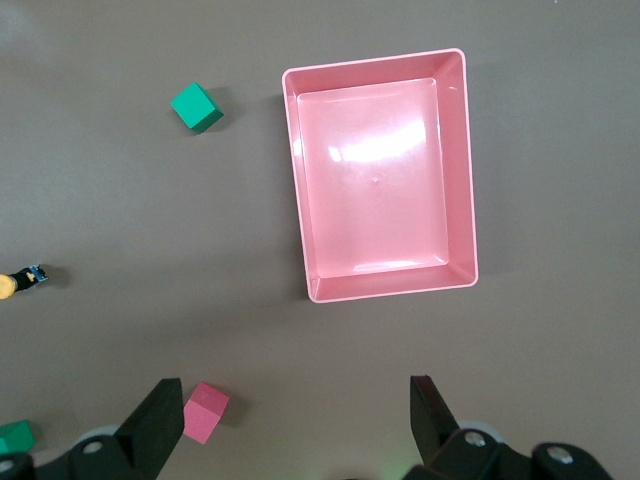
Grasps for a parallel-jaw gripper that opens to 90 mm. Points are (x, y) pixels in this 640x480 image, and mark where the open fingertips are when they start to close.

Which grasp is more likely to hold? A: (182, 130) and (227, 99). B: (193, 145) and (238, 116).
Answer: A

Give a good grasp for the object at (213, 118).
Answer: [[182, 123], [218, 94]]

